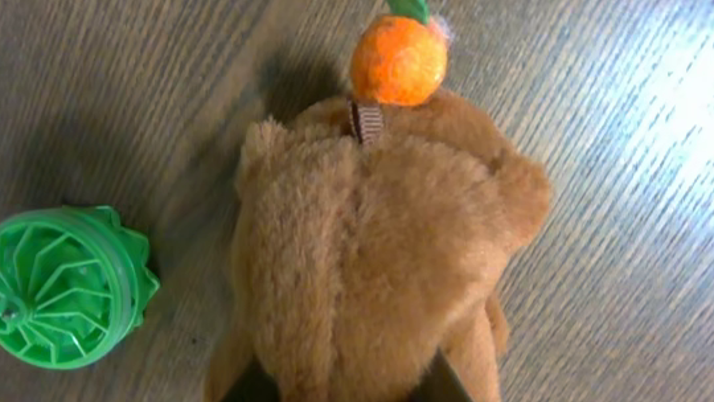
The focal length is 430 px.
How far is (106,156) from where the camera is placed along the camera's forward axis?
0.472 ft

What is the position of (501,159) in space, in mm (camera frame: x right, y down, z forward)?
(30, -9, 92)

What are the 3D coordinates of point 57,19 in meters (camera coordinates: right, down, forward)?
(-0.101, -0.062, 0.137)

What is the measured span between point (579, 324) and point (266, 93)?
126 millimetres

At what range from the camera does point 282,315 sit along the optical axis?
0.073 metres

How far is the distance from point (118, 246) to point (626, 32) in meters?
0.167

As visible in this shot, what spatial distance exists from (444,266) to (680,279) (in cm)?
10.5

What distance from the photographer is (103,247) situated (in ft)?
0.412

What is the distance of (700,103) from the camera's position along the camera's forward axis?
130 millimetres

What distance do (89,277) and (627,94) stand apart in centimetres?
17.0

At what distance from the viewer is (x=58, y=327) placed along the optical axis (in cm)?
12.4

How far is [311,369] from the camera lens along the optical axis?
0.069 m

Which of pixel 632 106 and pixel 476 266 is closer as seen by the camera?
pixel 476 266

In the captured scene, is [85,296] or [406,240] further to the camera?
[85,296]

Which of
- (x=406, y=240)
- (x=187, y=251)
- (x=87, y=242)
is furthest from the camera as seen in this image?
(x=187, y=251)

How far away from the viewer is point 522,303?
143mm

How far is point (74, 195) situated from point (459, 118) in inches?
5.30

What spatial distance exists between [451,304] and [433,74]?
48 mm

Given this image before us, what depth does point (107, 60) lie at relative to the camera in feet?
0.453

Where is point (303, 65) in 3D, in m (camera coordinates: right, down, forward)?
(-0.017, -0.043, 0.135)

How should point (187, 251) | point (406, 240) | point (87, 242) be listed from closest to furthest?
1. point (406, 240)
2. point (87, 242)
3. point (187, 251)

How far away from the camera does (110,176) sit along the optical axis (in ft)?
0.475

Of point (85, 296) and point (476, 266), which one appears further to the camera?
point (85, 296)
